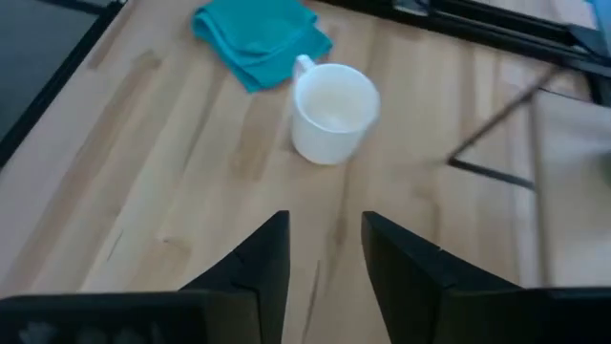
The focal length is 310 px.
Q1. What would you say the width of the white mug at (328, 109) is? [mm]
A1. about 82 mm

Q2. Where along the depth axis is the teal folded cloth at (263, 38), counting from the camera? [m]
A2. about 0.435 m

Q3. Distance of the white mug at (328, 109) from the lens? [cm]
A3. about 35.5 cm

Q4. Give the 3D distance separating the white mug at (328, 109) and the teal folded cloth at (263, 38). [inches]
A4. about 6.5 in

